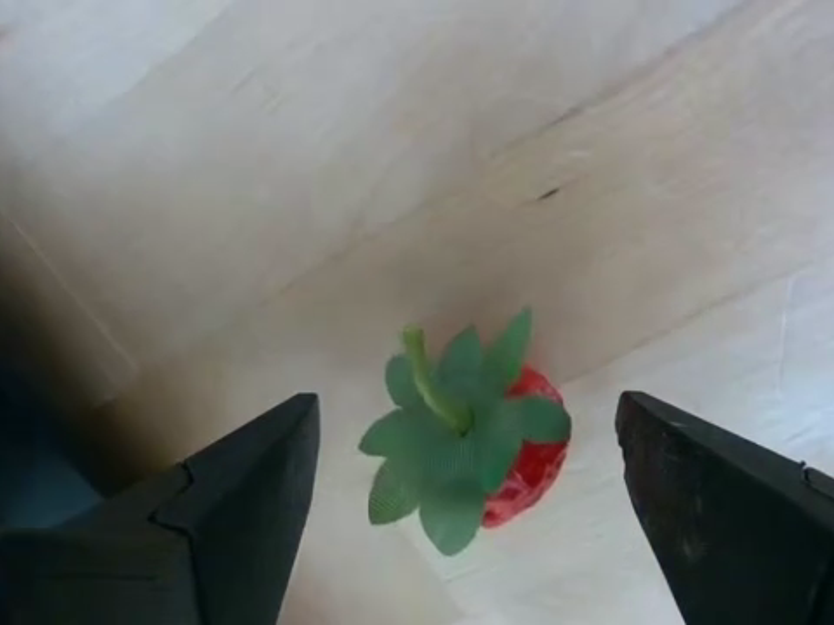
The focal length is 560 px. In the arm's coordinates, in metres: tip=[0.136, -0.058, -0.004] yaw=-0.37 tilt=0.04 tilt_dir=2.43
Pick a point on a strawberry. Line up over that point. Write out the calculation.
Strawberry: at (475, 452)
Where the gripper would land: (453, 416)
Gap right in the image: about 0.004 m
Gap up in the image: about -0.002 m
Image right, in the arm's axes = (cos(yaw), sin(yaw)) = (cos(-0.37), sin(-0.37)) = (0.932, -0.362)
Image up, in the arm's axes = (-sin(yaw), cos(yaw)) = (0.362, 0.932)
Move = gap right * image right + gap up * image up = 0.004 * (0.932, -0.362) + (-0.002) * (0.362, 0.932) = (0.003, -0.003) m
New position = tip + move = (0.136, -0.058) + (0.003, -0.003) = (0.139, -0.061) m
Length of the move = sqrt(0.003^2 + (-0.003)^2) = 0.004 m
Lined up to begin with (within 0.02 m)? 0.004 < 0.02, so yes
